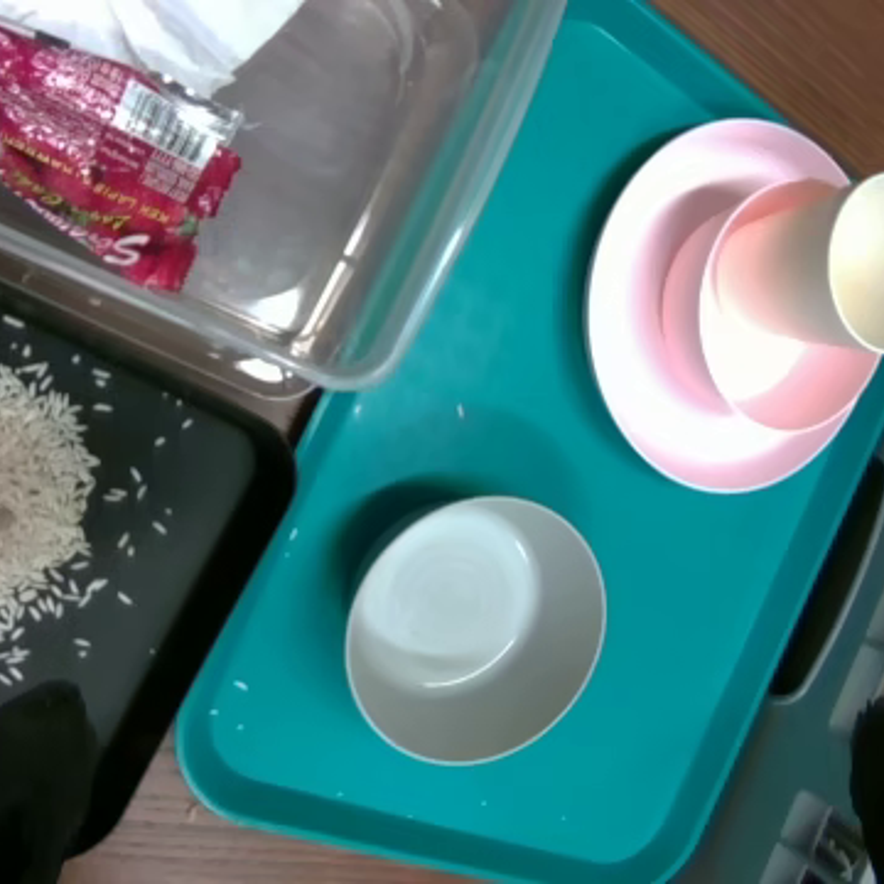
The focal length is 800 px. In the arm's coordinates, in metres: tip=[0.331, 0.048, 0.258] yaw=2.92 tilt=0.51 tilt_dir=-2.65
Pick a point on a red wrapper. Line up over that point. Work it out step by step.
Red wrapper: at (99, 146)
Where the gripper would land: (228, 446)
Offset right in the image ~ -0.044 m
Offset up in the image ~ 0.107 m
Image right, in the arm's axes = (cos(yaw), sin(yaw)) = (cos(2.92), sin(2.92)) = (-0.976, 0.220)
Image up, in the arm's axes = (-sin(yaw), cos(yaw)) = (-0.220, -0.976)
Move = offset right * image right + offset up * image up = -0.044 * (-0.976, 0.220) + 0.107 * (-0.220, -0.976) = (0.019, -0.114) m
New position = tip + move = (0.331, 0.048) + (0.019, -0.114) = (0.350, -0.066) m
Length of the move = sqrt(0.019**2 + (-0.114)**2) = 0.116 m
Lined up to begin with (within 0.02 m)? 0.116 >= 0.02, so no
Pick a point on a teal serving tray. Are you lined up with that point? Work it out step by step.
Teal serving tray: at (487, 421)
Where the gripper would land: (228, 446)
Offset right in the image ~ 0.118 m
Offset up in the image ~ 0.008 m
Image right, in the arm's axes = (cos(yaw), sin(yaw)) = (cos(2.92), sin(2.92)) = (-0.976, 0.220)
Image up, in the arm's axes = (-sin(yaw), cos(yaw)) = (-0.220, -0.976)
Move = offset right * image right + offset up * image up = 0.118 * (-0.976, 0.220) + 0.008 * (-0.220, -0.976) = (-0.117, 0.018) m
New position = tip + move = (0.331, 0.048) + (-0.117, 0.018) = (0.214, 0.066) m
Length of the move = sqrt((-0.117)**2 + 0.018**2) = 0.118 m
Lined up (within 0.02 m)? 0.118 >= 0.02, so no
